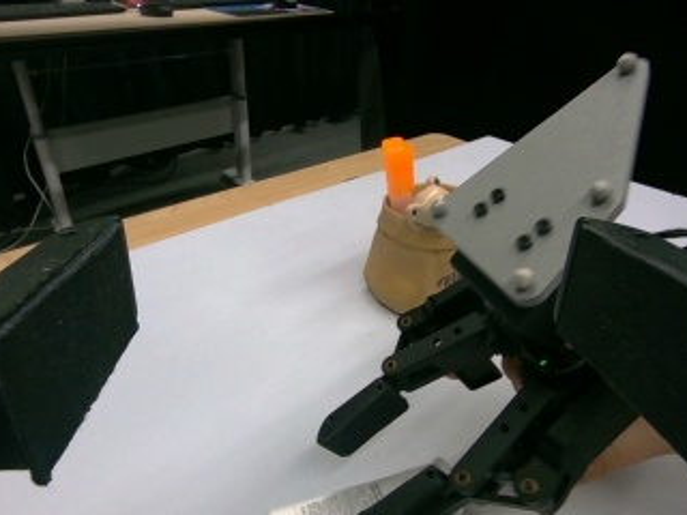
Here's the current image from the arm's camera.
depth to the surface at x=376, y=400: 8in.
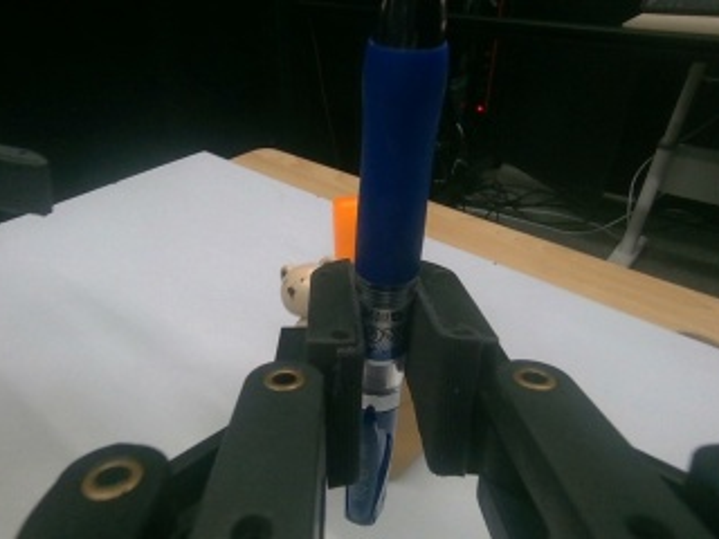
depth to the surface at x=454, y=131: 73in.
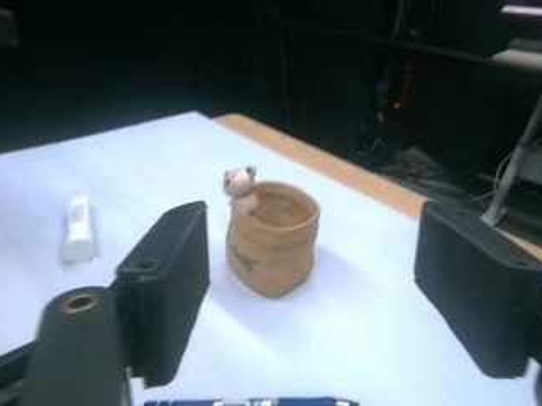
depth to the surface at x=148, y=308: 3in.
